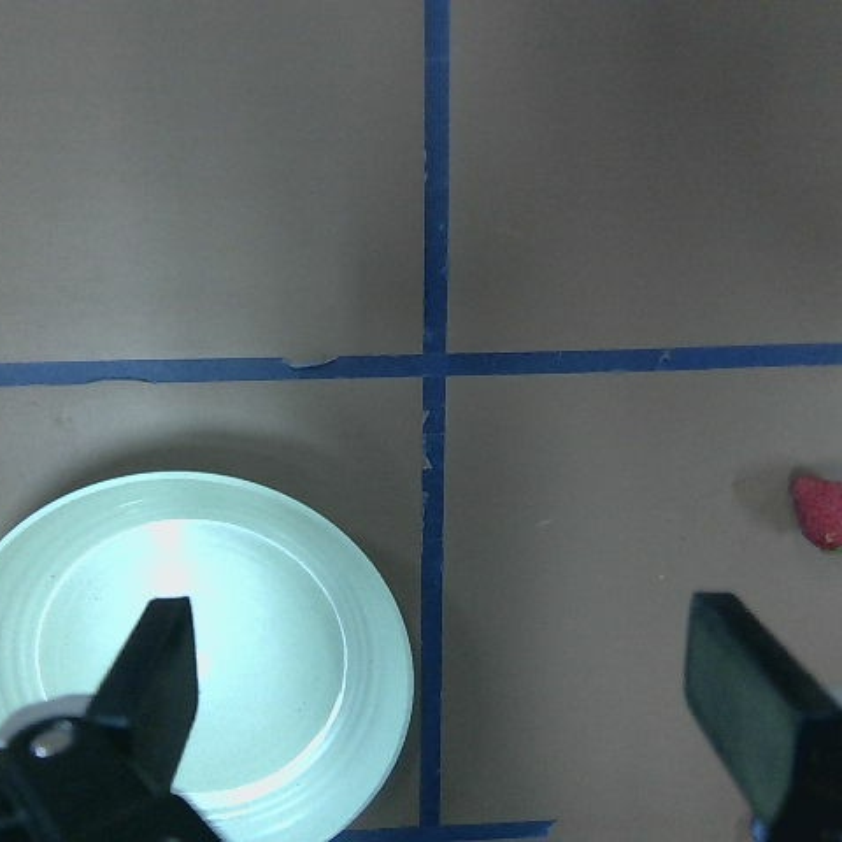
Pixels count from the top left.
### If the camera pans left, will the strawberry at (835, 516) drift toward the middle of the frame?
no

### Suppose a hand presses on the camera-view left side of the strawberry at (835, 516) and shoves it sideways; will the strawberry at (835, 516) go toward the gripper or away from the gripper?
away from the gripper

